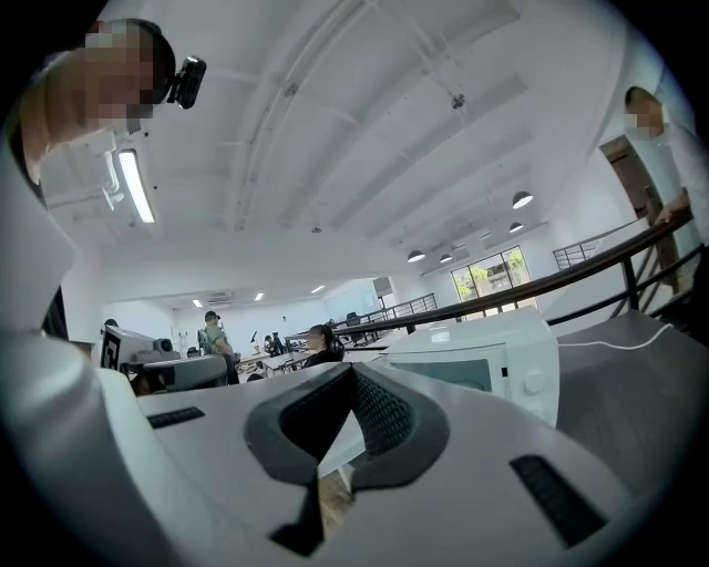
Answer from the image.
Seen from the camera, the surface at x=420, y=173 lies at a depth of 355 cm.
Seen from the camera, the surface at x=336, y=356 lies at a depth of 149 cm.
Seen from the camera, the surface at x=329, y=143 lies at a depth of 243 cm.
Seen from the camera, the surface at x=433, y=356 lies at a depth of 38 cm.
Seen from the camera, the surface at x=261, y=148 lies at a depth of 192 cm.
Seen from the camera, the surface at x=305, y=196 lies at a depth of 353 cm.
